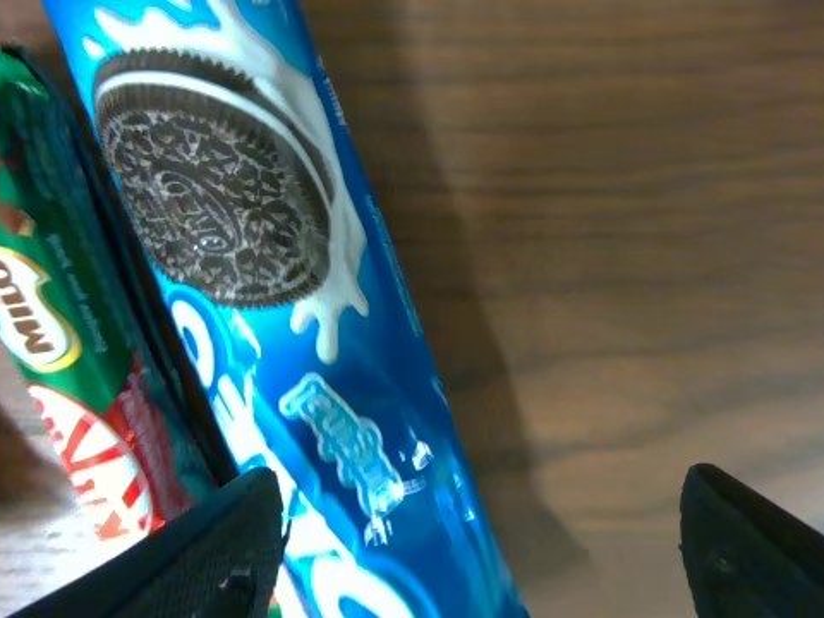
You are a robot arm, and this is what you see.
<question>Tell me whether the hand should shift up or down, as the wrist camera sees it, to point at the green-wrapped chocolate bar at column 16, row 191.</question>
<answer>Up</answer>
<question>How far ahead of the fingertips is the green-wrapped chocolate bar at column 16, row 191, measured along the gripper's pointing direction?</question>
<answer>3.6cm</answer>
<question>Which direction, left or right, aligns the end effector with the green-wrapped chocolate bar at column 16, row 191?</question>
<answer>Left</answer>
